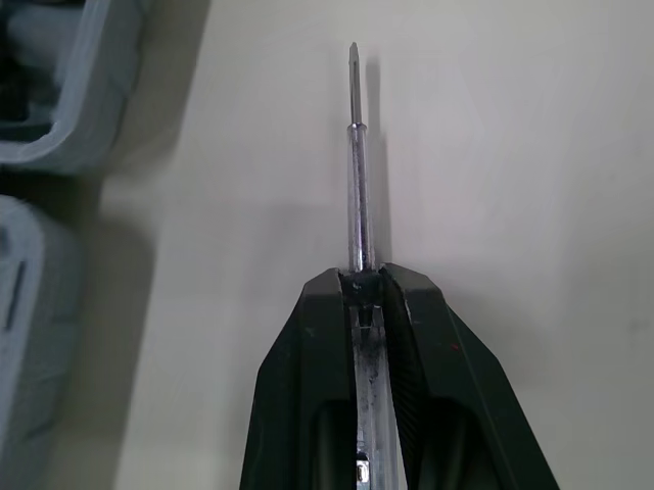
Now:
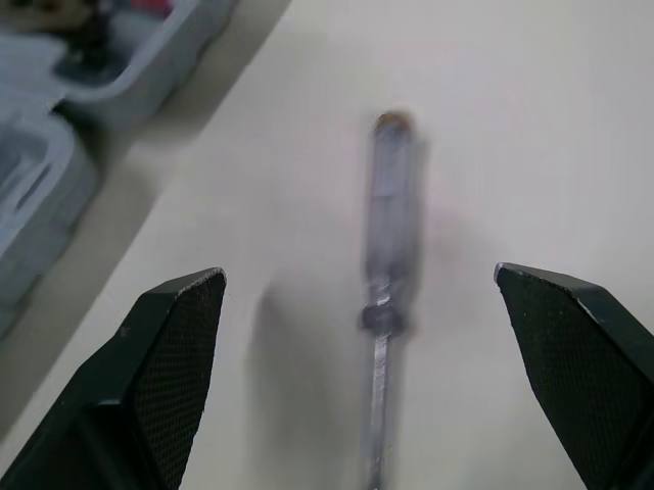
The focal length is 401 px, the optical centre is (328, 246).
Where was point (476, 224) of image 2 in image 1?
[519, 181]
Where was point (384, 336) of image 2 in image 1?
hidden
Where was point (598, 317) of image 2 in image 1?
on the gripper
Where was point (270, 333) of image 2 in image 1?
hidden
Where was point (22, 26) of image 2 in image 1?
out of view
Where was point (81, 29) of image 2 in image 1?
out of view
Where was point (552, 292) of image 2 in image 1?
on the gripper
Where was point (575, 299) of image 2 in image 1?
on the gripper
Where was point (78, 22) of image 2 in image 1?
out of view
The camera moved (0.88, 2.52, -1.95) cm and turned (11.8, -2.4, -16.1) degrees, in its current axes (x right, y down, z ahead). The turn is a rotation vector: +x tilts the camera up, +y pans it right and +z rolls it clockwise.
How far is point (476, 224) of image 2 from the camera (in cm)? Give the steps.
In image 1: (519, 181)
Lens distortion: small
Without the rotation = (519, 181) rotated by (-11.8, 2.4, 16.1) degrees = (539, 322)
Shift in y = 322 - 224 = 98 px
Pixels from centre = 322 - 246 = 76 px
Depth = (focal length × move down - pixels from centre × move ahead) / shift = (401 × 2.52 - 76 × (-1.95)) / 98 = (1010.52 - (-148.2)) / 98 = 1158.72 / 98 = 11.8 cm
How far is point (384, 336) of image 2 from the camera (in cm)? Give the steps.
In image 1: hidden, so can't triangulate
Depth ≈ 10.8 cm
